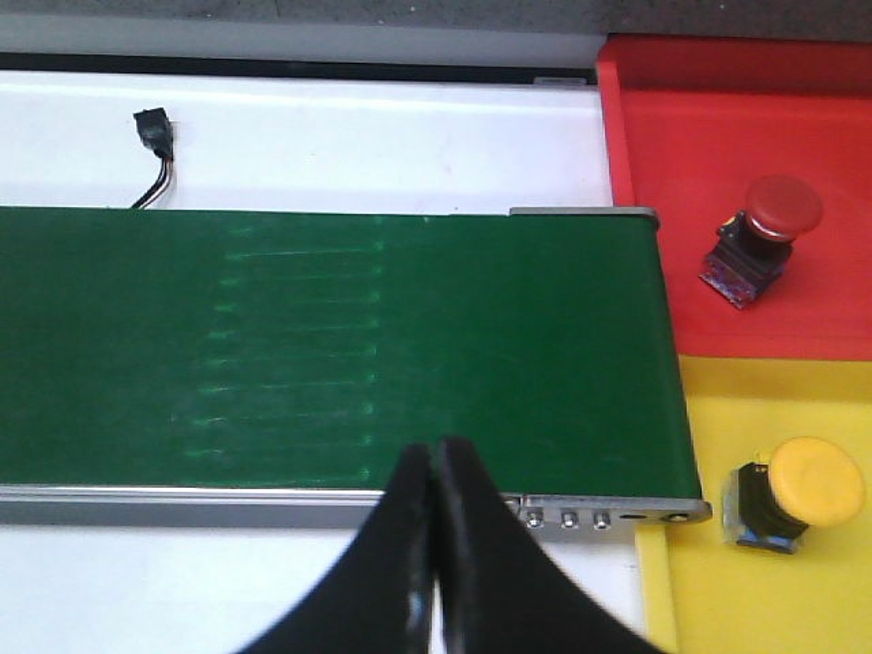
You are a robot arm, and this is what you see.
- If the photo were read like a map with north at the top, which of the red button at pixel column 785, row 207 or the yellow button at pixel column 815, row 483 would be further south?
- The yellow button.
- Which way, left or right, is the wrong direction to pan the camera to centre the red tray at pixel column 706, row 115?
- Left.
